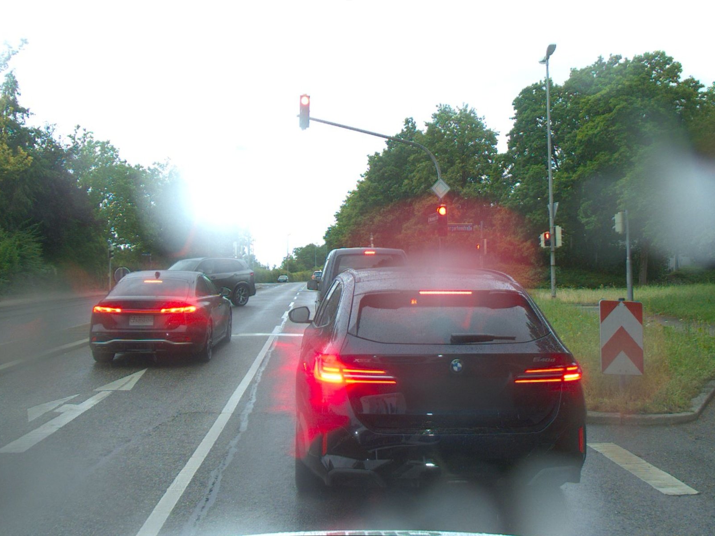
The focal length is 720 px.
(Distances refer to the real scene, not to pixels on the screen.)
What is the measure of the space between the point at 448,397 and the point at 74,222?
42.6 m

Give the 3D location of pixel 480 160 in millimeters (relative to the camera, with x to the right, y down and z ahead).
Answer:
(10114, -8476, 59658)

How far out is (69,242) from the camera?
42.4m

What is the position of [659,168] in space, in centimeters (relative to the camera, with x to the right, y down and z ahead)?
(833, -261, 1999)

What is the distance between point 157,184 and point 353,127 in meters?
63.1

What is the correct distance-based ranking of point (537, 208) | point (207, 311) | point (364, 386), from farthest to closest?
1. point (537, 208)
2. point (207, 311)
3. point (364, 386)

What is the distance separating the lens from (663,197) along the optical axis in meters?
20.5

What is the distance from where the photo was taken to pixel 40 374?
1036 cm

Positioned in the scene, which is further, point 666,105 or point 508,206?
point 508,206

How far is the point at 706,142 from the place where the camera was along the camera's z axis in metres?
18.4

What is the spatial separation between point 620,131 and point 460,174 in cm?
1741

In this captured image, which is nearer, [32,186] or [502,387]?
[502,387]

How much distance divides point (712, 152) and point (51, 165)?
104ft

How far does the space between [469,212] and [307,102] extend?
40426 mm

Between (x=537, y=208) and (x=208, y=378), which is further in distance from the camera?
(x=537, y=208)

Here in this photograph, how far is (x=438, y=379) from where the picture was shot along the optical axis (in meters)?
4.20

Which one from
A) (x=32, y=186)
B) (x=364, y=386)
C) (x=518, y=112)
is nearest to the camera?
(x=364, y=386)

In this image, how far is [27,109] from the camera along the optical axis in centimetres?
3757

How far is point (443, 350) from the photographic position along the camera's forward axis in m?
4.21

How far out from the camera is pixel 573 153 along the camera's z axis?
46944 millimetres

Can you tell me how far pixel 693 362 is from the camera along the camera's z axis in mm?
9075

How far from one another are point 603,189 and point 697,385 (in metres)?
37.6

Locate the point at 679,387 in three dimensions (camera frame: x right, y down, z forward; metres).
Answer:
(3.44, 1.21, 7.78)
